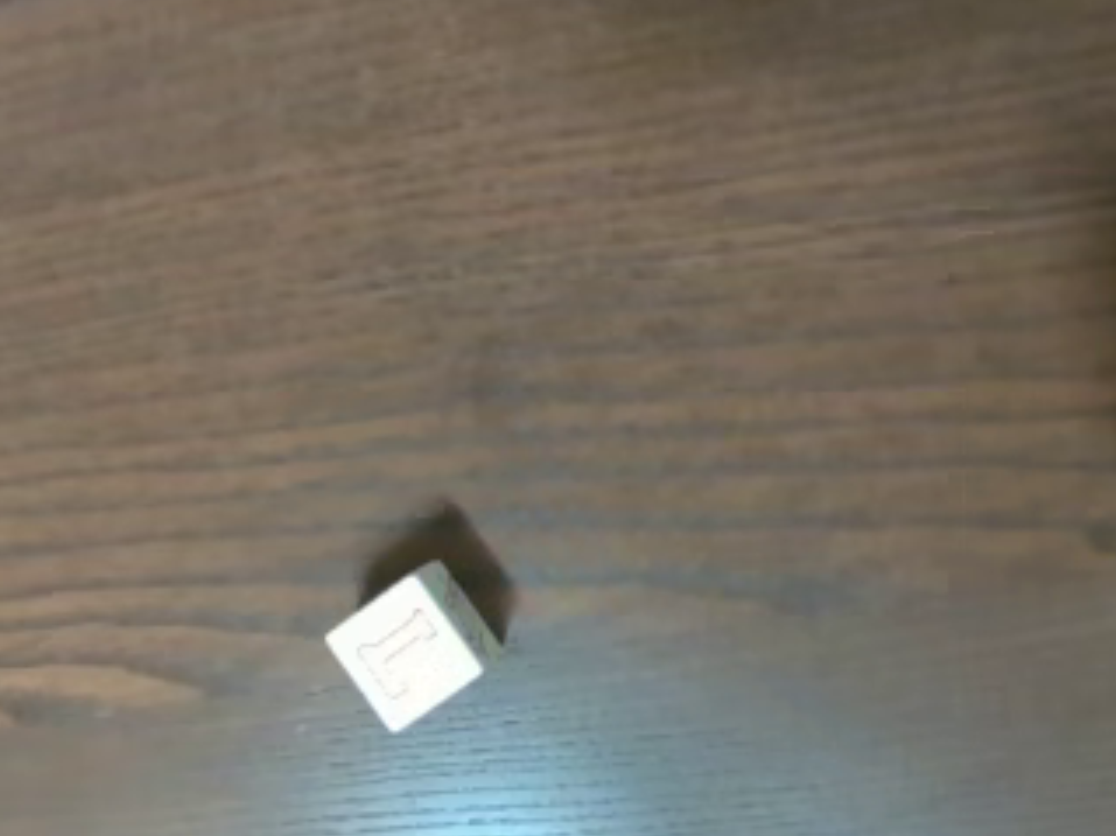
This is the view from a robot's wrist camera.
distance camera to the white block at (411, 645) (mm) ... 282
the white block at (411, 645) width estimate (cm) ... 3.3
